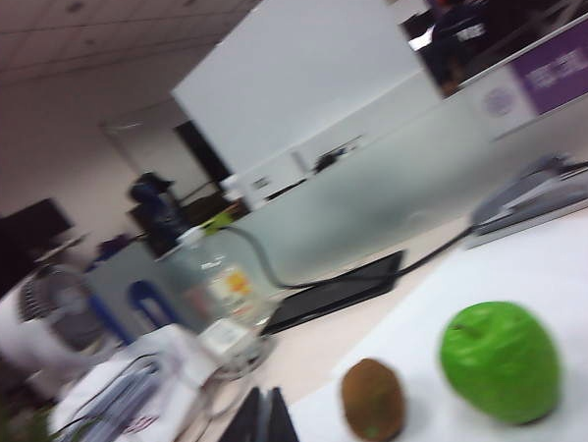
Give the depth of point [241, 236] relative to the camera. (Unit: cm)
84.1 cm
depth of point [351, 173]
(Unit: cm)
71.2 cm
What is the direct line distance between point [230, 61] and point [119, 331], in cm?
55.8 cm
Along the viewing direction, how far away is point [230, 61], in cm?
88.5 cm
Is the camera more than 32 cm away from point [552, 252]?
yes
